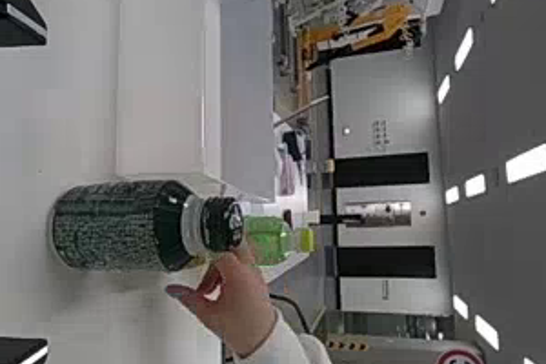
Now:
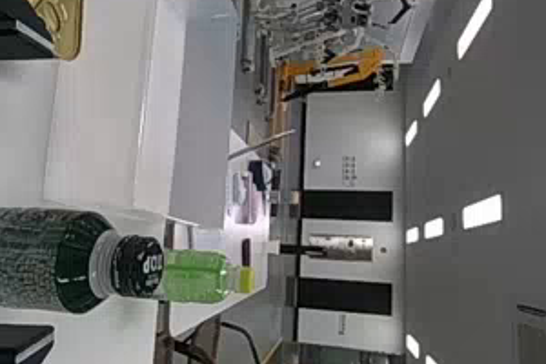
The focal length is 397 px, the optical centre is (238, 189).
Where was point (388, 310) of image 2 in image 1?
[432, 273]
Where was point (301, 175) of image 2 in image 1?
[331, 145]
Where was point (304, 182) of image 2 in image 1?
[335, 152]
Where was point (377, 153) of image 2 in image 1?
[409, 115]
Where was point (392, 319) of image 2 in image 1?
[437, 281]
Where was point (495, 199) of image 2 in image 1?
[542, 148]
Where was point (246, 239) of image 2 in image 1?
[287, 210]
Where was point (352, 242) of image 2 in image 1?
[389, 208]
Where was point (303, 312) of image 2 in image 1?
[344, 281]
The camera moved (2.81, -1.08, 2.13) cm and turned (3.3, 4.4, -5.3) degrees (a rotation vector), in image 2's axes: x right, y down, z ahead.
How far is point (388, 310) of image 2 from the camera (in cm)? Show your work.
In image 1: (432, 273)
Lens distortion: small
Without the rotation = (432, 273) rotated by (-3.3, -4.4, 5.3) degrees = (389, 310)
Shift in x = 389 - 388 = 1 px, too small to triangulate
Depth ~ 717.5 cm
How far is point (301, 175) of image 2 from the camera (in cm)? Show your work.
In image 1: (331, 145)
Lens distortion: small
Without the rotation = (331, 145) rotated by (-3.3, -4.4, 5.3) degrees = (302, 176)
Shift in x = 302 - 301 = 1 px, too small to triangulate
Depth ~ 774.6 cm
